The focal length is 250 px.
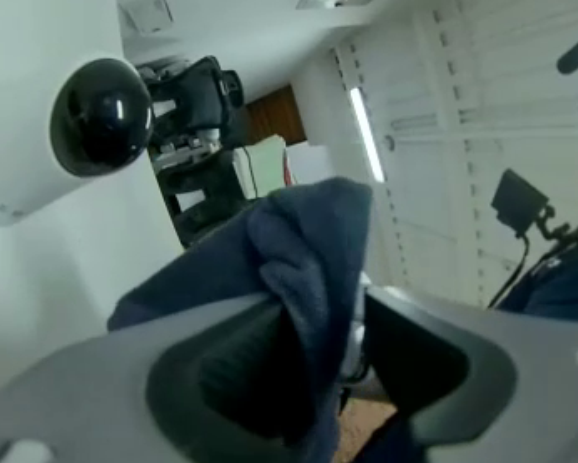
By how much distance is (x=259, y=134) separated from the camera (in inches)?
178.12

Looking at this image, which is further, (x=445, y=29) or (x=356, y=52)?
(x=356, y=52)

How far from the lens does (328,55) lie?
10.041 feet

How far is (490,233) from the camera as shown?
206.0 cm

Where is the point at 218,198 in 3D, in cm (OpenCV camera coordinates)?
(-41.8, -18.6, 146.4)

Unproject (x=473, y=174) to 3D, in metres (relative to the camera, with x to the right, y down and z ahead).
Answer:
(1.738, -0.460, 1.971)

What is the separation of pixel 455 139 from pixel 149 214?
237.1 centimetres

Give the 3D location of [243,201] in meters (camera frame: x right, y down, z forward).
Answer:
(-0.263, -0.166, 1.433)

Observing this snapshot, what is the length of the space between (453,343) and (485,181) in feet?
8.361

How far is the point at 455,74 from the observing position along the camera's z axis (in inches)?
62.87

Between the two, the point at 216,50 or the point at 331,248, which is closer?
the point at 331,248

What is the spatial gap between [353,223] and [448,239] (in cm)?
319.1

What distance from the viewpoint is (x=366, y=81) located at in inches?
111.53

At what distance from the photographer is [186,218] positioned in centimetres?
143.6

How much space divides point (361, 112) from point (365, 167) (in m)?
1.286

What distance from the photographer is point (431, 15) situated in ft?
4.693

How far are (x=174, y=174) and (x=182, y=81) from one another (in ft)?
2.111

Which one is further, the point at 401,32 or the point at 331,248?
the point at 401,32

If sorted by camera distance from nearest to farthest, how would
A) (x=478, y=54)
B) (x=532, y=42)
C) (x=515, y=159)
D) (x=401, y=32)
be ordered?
1. (x=532, y=42)
2. (x=478, y=54)
3. (x=515, y=159)
4. (x=401, y=32)

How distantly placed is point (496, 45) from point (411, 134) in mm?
1392

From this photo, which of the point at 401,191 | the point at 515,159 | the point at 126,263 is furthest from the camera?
the point at 401,191

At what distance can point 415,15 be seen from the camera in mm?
1443

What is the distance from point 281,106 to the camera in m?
4.351
